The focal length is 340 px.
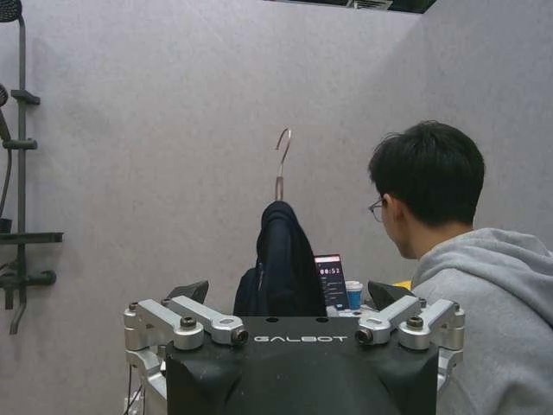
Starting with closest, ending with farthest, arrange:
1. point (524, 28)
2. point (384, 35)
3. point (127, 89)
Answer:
point (524, 28) → point (127, 89) → point (384, 35)

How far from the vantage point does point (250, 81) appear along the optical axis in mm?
1548

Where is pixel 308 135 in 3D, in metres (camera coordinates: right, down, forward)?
(0.169, -0.350, 1.589)

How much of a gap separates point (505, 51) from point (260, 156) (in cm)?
103.7

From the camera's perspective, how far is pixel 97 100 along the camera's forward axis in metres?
1.42

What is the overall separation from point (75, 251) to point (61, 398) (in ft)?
1.91

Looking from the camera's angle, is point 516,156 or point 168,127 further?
point 168,127

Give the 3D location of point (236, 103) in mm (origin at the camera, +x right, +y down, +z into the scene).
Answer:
(-165, -482, 1532)

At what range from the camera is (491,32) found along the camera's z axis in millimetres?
1329

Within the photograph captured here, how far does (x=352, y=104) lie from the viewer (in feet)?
5.38

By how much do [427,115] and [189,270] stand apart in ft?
4.44

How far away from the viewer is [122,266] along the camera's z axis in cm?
140.7

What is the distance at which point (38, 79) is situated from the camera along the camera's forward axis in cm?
138.1

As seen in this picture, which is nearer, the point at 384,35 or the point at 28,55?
the point at 28,55

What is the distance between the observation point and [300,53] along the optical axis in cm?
160.1

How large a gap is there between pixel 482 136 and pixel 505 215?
1.116 ft

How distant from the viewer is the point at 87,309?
1.37 metres
